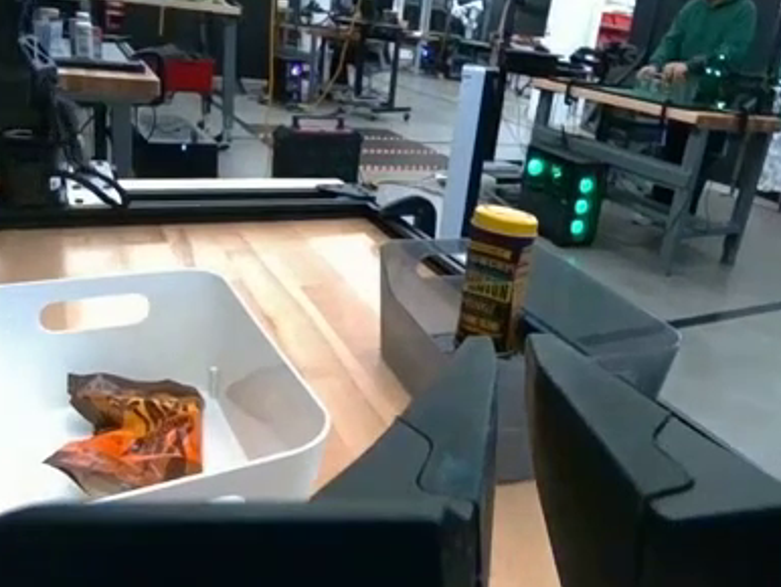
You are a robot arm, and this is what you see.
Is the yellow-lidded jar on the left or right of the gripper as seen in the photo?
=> right
